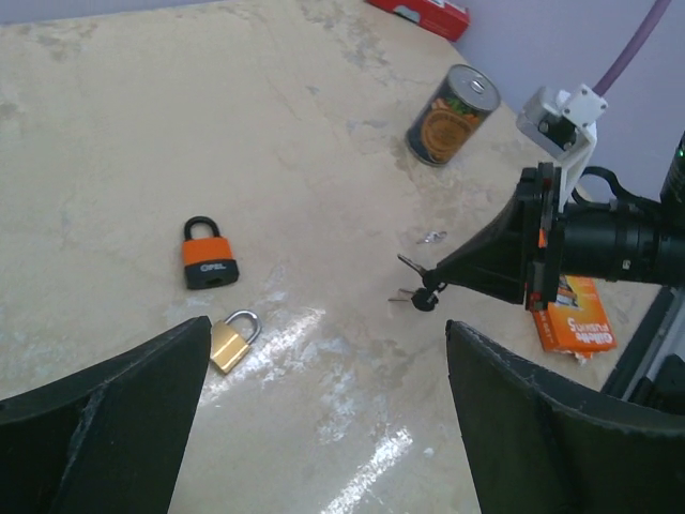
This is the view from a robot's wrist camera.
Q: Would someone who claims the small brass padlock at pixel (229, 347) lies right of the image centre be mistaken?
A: yes
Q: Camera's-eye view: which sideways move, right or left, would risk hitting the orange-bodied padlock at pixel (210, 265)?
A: left
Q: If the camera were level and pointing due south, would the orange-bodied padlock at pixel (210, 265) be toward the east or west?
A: east
